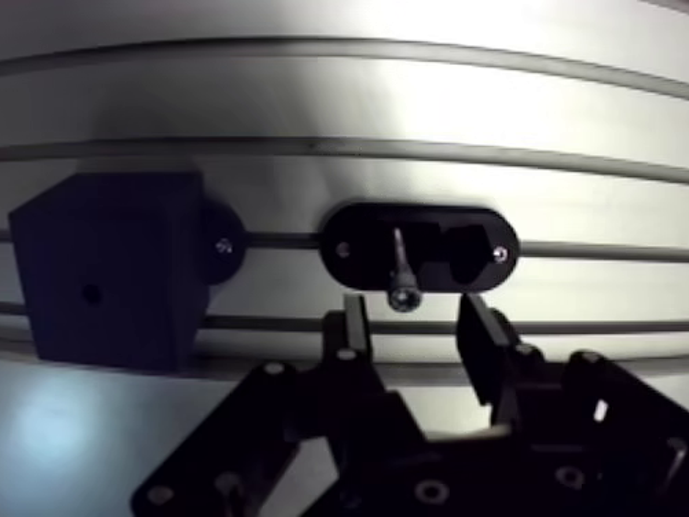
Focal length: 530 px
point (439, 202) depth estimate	268 millimeters.
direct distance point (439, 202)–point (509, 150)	47 millimeters.
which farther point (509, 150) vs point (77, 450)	Point (77, 450).
